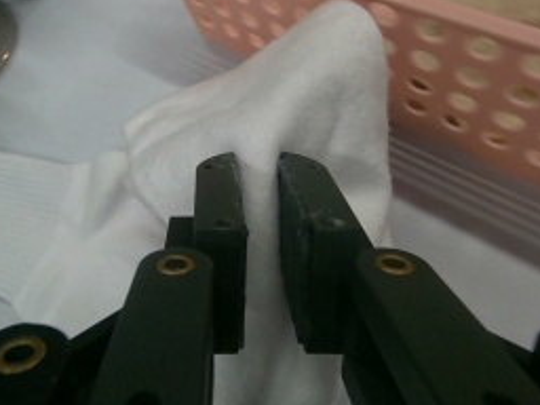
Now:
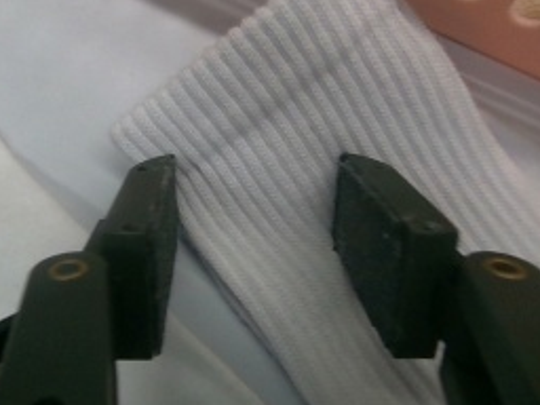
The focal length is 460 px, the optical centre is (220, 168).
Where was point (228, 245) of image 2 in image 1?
hidden
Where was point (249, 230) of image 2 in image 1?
hidden
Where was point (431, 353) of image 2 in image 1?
on the gripper
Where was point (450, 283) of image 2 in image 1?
on the gripper
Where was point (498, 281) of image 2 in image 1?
on the gripper
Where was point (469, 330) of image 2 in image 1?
on the gripper
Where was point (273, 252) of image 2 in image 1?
hidden
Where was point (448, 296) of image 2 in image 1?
on the gripper
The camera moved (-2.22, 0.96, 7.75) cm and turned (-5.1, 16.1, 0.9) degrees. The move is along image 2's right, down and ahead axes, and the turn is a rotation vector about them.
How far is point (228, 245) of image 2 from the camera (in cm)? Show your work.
In image 1: hidden, so can't triangulate
Depth by eye ≈ 9.4 cm
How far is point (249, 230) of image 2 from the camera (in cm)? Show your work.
In image 1: hidden, so can't triangulate
Depth by eye ≈ 9.5 cm
